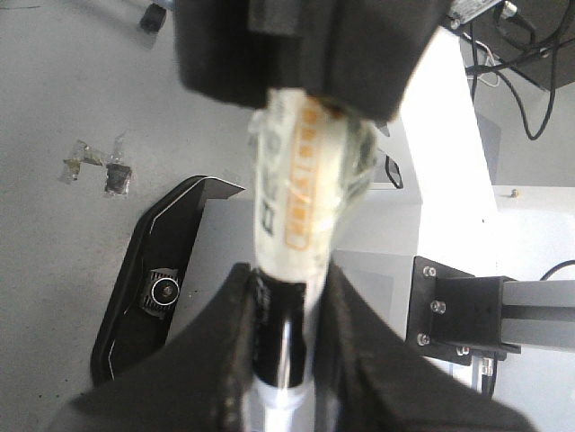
Measured from the camera, the spot at column 170, row 105 is 104.5 cm away.
Comparing how far the spot at column 7, row 40 and the spot at column 293, row 142 are from the camera, the farther is the spot at column 7, row 40.
The straight-line distance between the spot at column 380, row 339 and the spot at column 295, row 121 is 4.4 cm.
Between the spot at column 380, row 339 and the spot at column 139, row 174, the one lying at greater depth is the spot at column 139, row 174.
The camera sees the spot at column 295, row 121 at a depth of 8.3 cm.
The picture puts the spot at column 210, row 112 at a depth of 108.9 cm.
Measured in 3D, the distance from the spot at column 170, row 105 to the spot at column 293, row 142 is 102.0 cm.
